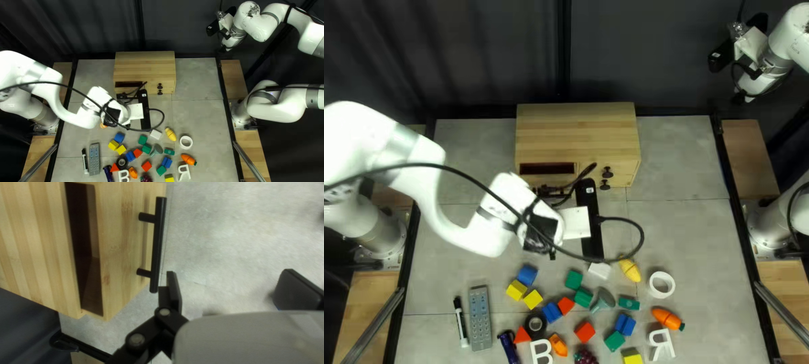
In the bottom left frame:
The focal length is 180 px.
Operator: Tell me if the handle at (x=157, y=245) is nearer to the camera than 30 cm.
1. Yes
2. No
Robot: 1
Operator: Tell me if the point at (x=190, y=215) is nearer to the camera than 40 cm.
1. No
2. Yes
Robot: 2
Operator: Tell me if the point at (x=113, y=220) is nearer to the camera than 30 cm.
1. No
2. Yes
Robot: 2
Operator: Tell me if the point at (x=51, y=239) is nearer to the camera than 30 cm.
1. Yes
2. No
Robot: 1
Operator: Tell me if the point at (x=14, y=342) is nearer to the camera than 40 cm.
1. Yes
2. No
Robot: 2
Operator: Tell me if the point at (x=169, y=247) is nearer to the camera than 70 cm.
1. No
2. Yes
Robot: 2
